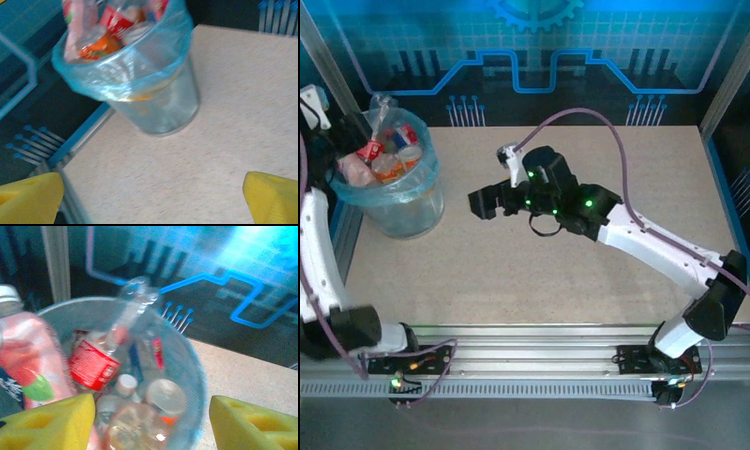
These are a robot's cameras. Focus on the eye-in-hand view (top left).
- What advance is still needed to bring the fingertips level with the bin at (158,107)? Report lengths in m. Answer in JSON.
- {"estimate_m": 0.289}
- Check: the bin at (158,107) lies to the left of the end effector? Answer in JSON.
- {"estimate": false}
